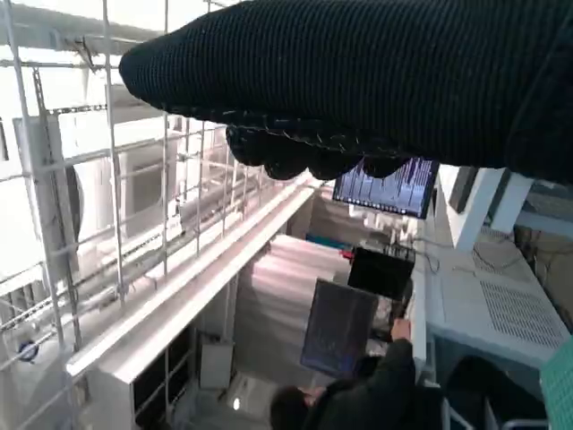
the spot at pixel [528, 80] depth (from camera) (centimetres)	5.0
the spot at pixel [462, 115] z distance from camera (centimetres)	5.5
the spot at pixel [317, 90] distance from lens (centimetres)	6.2
